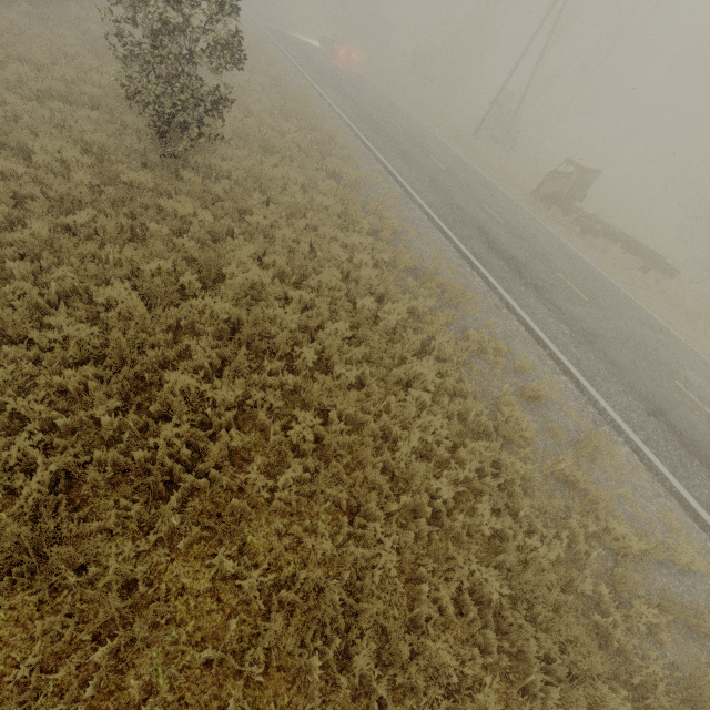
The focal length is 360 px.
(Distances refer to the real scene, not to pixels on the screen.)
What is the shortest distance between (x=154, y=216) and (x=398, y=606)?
905 centimetres

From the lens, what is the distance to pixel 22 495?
157 inches

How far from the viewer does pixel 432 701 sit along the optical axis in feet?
12.4

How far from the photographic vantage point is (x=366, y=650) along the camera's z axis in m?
3.86

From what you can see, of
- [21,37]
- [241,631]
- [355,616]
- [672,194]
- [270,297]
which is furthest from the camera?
[672,194]

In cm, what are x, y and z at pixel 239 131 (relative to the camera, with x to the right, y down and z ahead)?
(-407, -784, 1245)

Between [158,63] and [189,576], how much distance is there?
10404mm

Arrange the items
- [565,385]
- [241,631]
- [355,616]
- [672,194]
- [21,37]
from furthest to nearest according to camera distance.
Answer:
[672,194], [21,37], [565,385], [355,616], [241,631]

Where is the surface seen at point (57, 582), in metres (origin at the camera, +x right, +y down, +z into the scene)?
(-3.05, 2.33, 3.63)

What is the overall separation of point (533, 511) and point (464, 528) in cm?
118

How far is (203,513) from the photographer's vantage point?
15.3ft

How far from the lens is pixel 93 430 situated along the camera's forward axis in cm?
493

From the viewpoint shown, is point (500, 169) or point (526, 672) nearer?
point (526, 672)

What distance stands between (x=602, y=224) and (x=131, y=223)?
2158cm

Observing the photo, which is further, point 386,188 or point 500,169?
point 500,169

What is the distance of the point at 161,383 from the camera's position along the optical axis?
573 centimetres

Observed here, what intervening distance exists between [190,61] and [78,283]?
20.6 ft

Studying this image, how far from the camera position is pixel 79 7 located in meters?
16.9

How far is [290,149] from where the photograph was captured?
1310 centimetres

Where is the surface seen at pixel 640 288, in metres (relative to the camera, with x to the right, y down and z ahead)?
(12.61, -2.91, 15.67)

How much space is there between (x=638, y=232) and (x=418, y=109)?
18011 millimetres

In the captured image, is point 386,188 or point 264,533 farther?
point 386,188

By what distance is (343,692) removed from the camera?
384 cm
